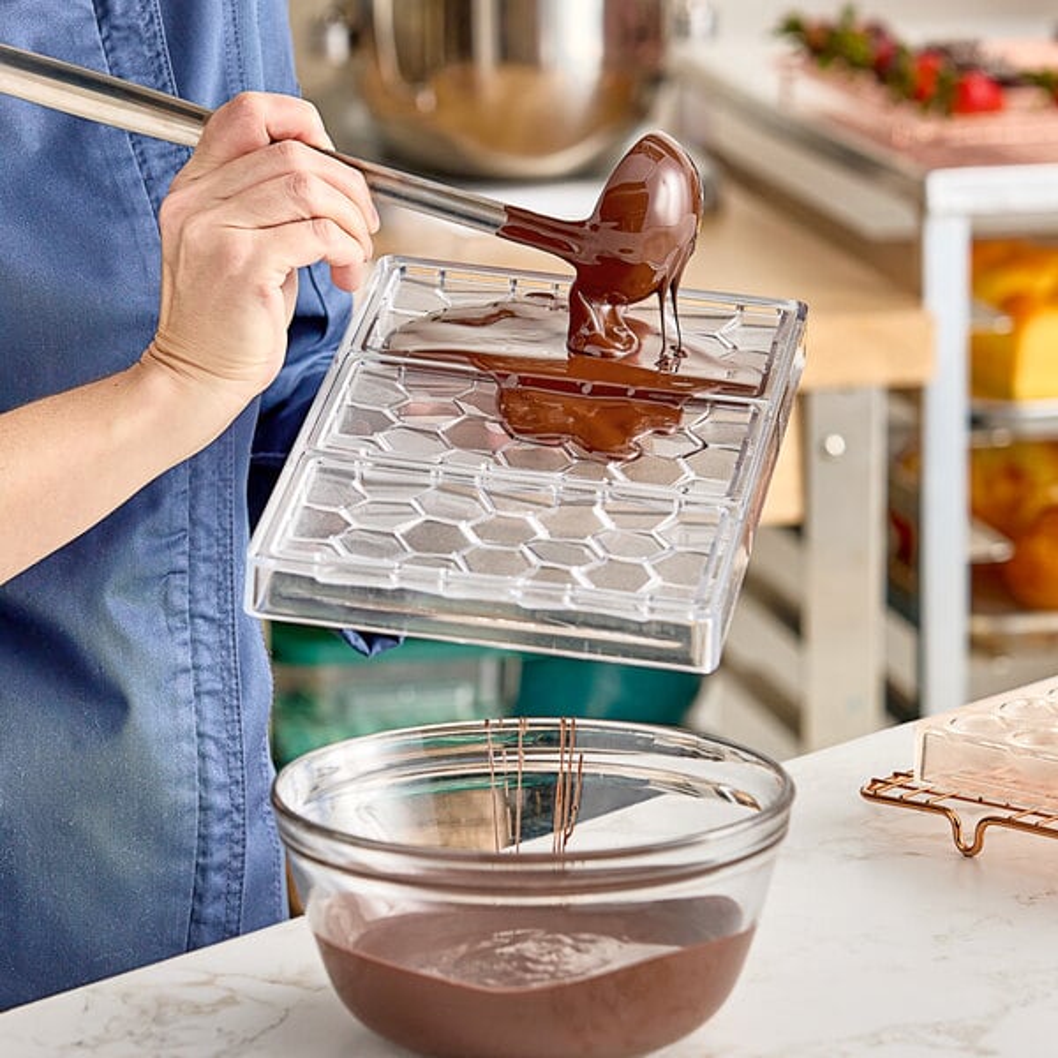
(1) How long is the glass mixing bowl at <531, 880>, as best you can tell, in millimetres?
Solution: 190 millimetres
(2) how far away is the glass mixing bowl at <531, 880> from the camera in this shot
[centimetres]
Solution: 121.6 centimetres
